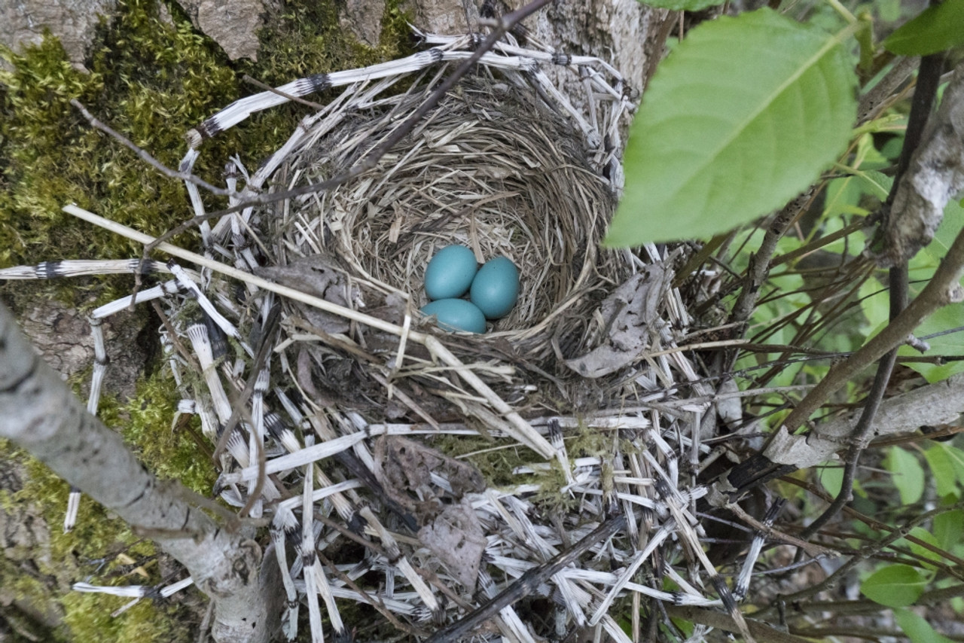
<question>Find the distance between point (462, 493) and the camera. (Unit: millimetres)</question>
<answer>210 mm or so.</answer>
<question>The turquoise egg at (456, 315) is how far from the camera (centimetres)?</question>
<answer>Roughly 28.4 cm.</answer>
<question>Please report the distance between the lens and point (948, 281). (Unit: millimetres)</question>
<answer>Around 149 mm.</answer>
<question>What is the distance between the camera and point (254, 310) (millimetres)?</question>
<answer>222 mm.</answer>
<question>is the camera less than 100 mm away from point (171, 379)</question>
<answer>no</answer>
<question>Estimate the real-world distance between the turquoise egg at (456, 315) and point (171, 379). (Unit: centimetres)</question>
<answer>Just about 10.9 cm.</answer>
